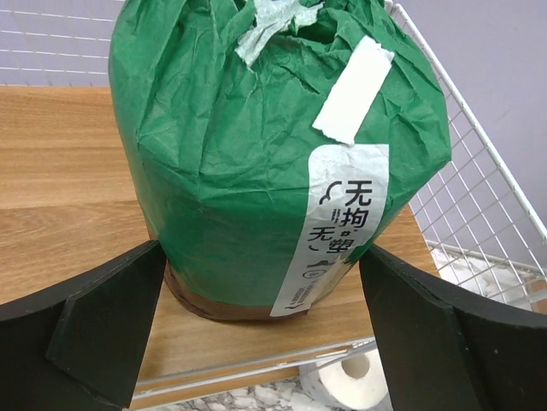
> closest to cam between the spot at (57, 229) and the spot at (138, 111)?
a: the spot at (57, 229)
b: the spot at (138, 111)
b
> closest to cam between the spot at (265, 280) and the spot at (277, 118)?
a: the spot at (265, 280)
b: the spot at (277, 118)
b
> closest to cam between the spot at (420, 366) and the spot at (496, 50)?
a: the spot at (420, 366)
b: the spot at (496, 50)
a
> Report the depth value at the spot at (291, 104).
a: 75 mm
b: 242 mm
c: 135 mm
a
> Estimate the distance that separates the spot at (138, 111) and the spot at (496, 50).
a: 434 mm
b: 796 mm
a
